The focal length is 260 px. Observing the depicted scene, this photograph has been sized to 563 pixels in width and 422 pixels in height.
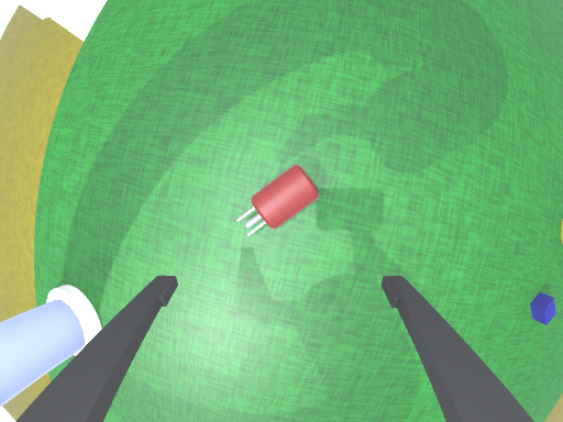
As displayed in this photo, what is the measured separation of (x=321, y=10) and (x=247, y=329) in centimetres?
30.7

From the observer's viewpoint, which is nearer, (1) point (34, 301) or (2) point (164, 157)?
(2) point (164, 157)

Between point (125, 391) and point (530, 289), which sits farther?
point (125, 391)

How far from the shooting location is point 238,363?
0.686 feet

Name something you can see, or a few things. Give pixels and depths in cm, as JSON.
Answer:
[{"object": "block", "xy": [543, 308], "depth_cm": 16.3}, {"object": "plug", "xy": [282, 199], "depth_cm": 17.6}]

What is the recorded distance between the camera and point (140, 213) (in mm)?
212

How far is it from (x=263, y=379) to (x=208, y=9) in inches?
14.80

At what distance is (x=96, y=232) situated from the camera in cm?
21.7

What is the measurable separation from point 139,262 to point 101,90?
192 mm

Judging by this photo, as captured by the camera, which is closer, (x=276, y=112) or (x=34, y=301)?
(x=276, y=112)

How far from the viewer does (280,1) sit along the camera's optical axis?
0.198m

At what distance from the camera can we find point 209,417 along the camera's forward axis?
0.214 m

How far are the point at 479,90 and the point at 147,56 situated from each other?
0.344 m

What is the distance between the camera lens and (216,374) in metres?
0.211

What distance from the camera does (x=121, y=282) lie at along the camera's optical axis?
216mm

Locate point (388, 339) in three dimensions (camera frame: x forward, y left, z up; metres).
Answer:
(0.199, -0.097, -0.116)

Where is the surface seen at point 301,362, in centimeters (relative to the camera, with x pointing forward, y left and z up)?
(20.5, -1.8, -13.7)

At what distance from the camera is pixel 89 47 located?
0.215 meters
